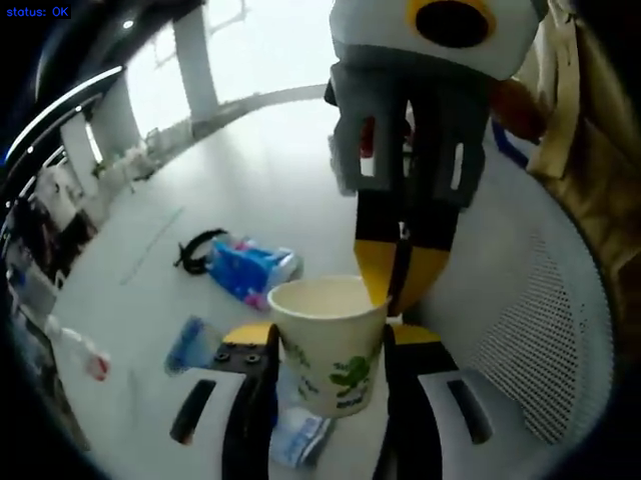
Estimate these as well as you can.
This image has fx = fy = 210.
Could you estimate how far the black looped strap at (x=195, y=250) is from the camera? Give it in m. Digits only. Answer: 0.357
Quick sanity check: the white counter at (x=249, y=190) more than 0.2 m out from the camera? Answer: yes
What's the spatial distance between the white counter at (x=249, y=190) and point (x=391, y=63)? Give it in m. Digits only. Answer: 0.488
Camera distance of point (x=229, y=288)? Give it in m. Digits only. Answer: 0.276
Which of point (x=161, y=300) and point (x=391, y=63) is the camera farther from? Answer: point (x=161, y=300)
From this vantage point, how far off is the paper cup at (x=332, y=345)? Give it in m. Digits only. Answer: 0.083
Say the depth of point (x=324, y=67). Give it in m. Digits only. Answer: 1.637
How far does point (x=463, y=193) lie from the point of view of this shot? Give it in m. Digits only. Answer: 0.083
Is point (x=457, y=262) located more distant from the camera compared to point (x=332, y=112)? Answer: no
